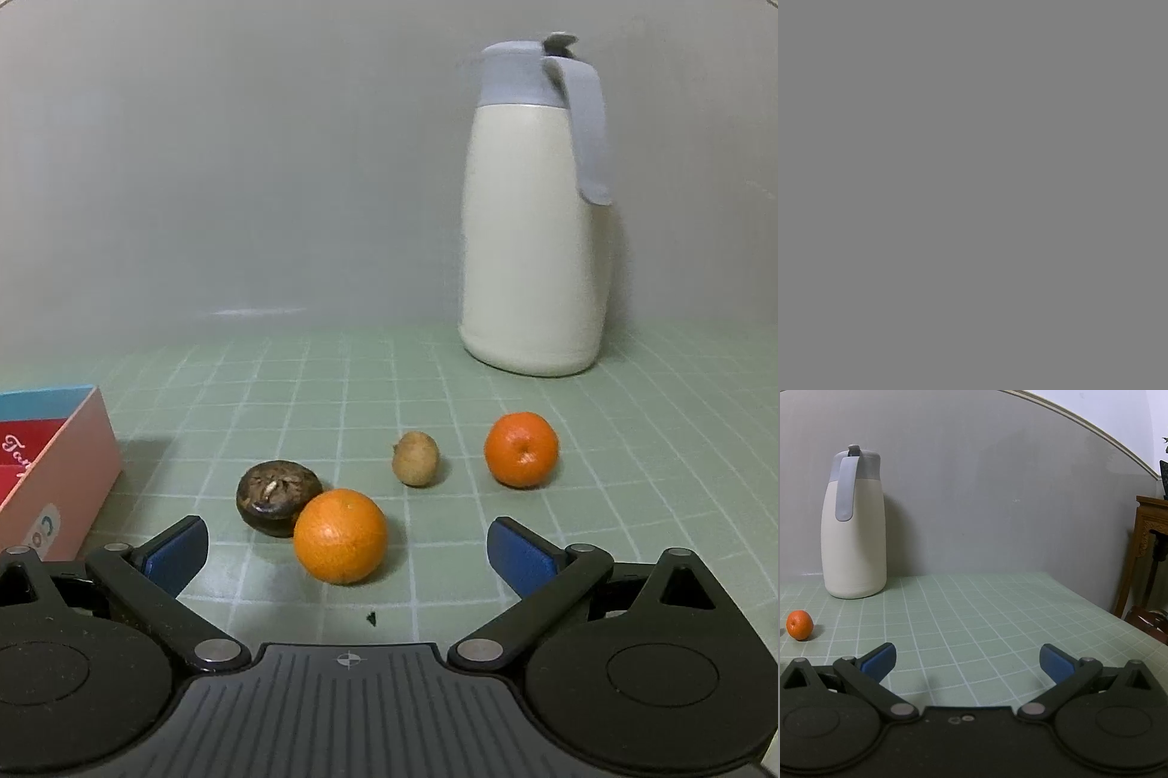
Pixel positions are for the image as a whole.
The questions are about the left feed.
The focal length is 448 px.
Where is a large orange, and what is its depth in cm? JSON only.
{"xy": [341, 536], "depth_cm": 15.9}
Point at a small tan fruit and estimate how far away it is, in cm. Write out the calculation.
Location: (414, 458)
Edge pixels: (412, 487), (420, 431)
Size in pixels = sqrt((420 - 412)^2 + (487 - 431)^2) = 57 px
Physical size: about 2.8 cm
Distance from the camera = focal length * physical size / size in pixels = 448 * 2.8 / 57 = 22.0 cm
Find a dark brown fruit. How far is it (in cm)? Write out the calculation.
Location: (278, 497)
Edge pixels: (249, 523), (298, 463)
Size in pixels = sqrt((298 - 249)^2 + (523 - 463)^2) = 77 px
Physical size: about 3.5 cm
Distance from the camera = focal length * physical size / size in pixels = 448 * 3.5 / 77 = 20.4 cm
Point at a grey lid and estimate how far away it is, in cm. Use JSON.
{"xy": [519, 78], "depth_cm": 22.4}
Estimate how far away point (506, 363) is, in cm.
32.3
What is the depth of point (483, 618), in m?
0.15
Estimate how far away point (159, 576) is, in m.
0.10
